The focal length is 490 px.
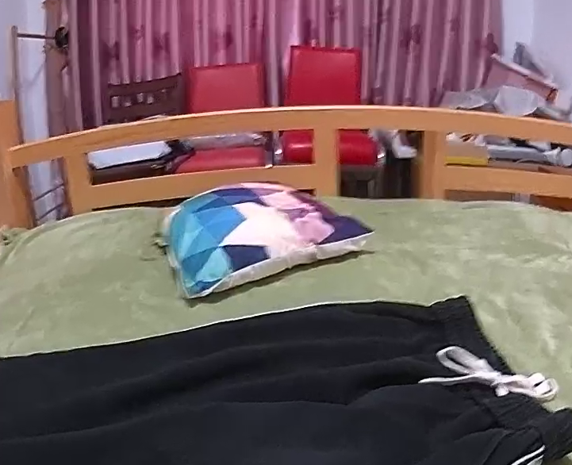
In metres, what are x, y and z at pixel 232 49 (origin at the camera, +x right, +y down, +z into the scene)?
(-0.288, -0.960, 2.419)

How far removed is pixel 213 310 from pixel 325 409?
33.9cm

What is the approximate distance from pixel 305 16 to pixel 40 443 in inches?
93.83

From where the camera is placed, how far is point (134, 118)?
2428mm

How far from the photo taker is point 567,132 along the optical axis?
1.170 m

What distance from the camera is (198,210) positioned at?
916 millimetres

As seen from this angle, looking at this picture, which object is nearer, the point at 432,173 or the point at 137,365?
the point at 137,365

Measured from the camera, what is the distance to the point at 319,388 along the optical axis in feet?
1.616

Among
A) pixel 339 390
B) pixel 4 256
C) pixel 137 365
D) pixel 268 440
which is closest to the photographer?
pixel 268 440

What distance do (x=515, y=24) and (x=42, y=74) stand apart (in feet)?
8.595

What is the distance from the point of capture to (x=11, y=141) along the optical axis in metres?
1.233

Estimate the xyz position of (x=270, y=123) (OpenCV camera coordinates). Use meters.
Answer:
(-0.041, -0.273, 1.202)

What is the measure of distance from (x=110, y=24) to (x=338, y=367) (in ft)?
8.140

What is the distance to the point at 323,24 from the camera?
237.7cm

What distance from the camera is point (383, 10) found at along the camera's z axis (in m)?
2.373

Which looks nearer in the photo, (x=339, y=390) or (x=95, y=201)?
(x=339, y=390)

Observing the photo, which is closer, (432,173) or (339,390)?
(339,390)

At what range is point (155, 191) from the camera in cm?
126.6

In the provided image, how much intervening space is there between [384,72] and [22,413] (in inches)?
93.98

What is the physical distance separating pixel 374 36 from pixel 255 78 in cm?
65.2

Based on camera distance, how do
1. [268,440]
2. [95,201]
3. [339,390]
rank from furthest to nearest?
[95,201], [339,390], [268,440]

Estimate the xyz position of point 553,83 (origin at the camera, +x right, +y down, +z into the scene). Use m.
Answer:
(1.229, -0.796, 2.053)

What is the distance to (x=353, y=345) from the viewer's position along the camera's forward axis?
1.881 ft
